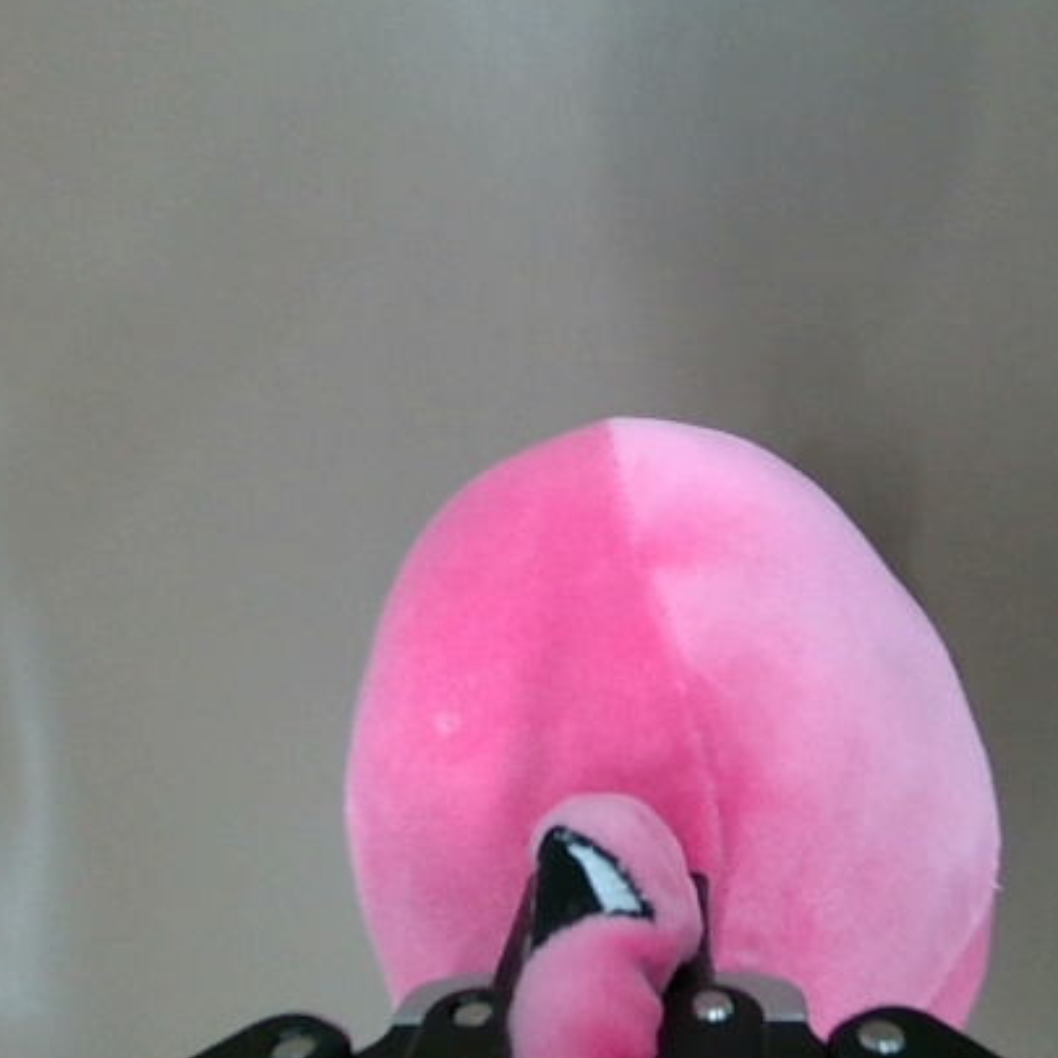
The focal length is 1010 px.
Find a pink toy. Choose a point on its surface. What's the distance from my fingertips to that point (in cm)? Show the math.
Where the fingertips would meet: at (616, 926), depth ≈ 16.4 cm
Pink toy: at (643, 620), depth ≈ 17.0 cm
Ahead = object depth − fingertip depth = 17.0 − 16.4 = 0.6 cm
Right of the fingertips ≈ 0.4 cm
Down from the fingertips ≈ -4.9 cm
Straight-line distance = √(ahead² + right² + down²) = √(0.6² + 0.4² + (-4.9)²) = 5.0 cm
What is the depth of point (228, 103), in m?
0.48
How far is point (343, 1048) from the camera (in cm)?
11.2
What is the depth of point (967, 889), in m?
0.18
